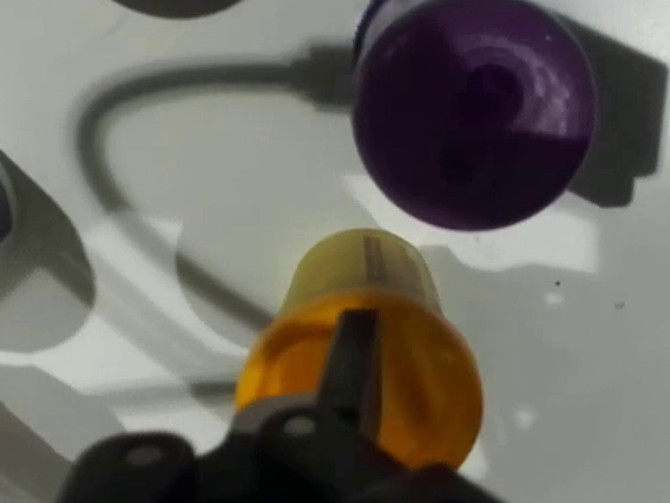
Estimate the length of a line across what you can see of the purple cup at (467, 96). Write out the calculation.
Physical size ≈ 4.4 cm
Opposite edges: (390, 200), (536, 5)
Size in the image = √((536 - 390)² + (200 - 5)²) = 244 px
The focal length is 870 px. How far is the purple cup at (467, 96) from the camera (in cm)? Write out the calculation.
Distance from the camera = focal length × physical size / size in the image = 870 × 4.4 / 244 = 15.7 cm
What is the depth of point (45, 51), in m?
0.201
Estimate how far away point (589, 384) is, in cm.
25.0
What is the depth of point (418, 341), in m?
0.178
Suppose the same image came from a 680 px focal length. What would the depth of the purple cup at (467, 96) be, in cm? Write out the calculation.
Distance from the camera = focal length × physical size / size in the image = 680 × 4.4 / 244 = 12.3 cm
